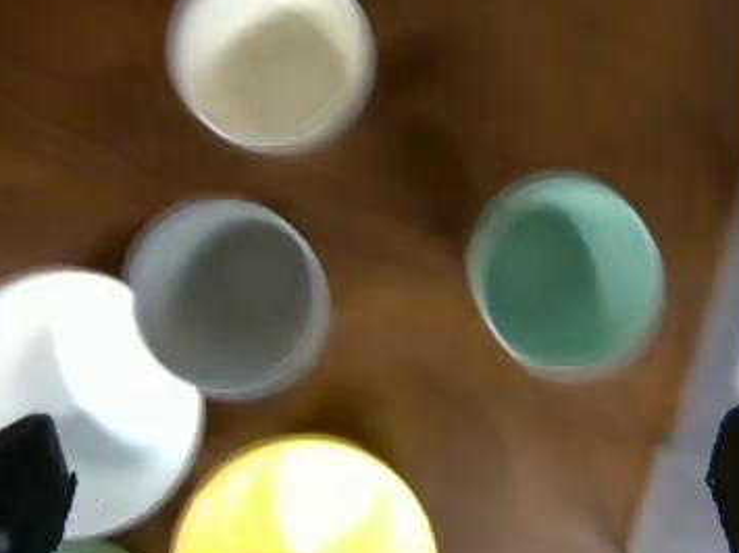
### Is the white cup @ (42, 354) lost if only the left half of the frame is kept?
no

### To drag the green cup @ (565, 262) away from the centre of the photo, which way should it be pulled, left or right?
right

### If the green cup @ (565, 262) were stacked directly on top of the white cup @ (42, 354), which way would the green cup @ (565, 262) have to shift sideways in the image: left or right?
left

